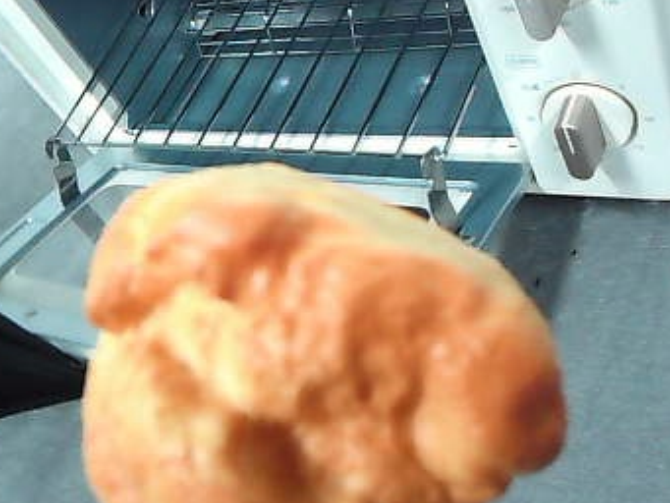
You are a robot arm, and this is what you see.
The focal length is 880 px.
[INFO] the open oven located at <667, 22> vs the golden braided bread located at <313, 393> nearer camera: golden braided bread
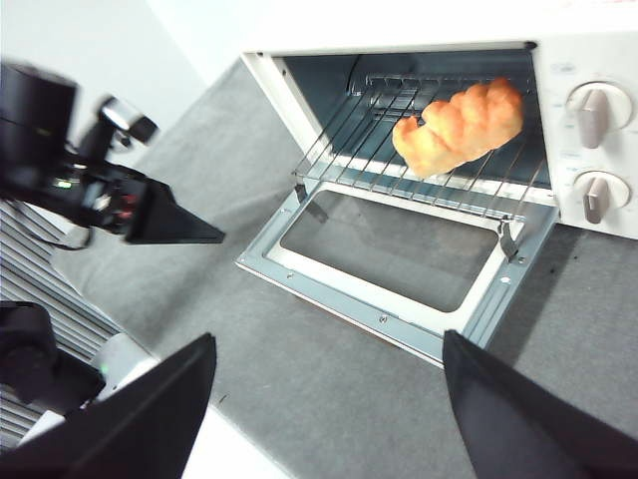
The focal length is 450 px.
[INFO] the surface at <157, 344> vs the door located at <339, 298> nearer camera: door located at <339, 298>
